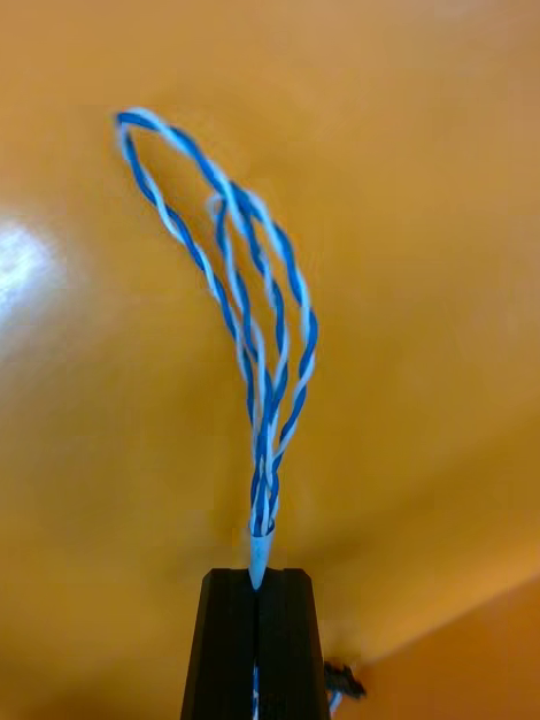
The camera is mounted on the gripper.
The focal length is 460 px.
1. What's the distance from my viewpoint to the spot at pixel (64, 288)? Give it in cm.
roughly 8.4cm
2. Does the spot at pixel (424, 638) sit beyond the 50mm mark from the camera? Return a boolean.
true
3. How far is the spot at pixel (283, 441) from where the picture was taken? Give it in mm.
roughly 99mm
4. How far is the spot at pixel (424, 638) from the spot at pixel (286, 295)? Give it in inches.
roughly 4.4in
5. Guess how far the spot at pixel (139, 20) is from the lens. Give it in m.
roughly 0.068m
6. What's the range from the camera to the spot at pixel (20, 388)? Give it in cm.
roughly 9.2cm
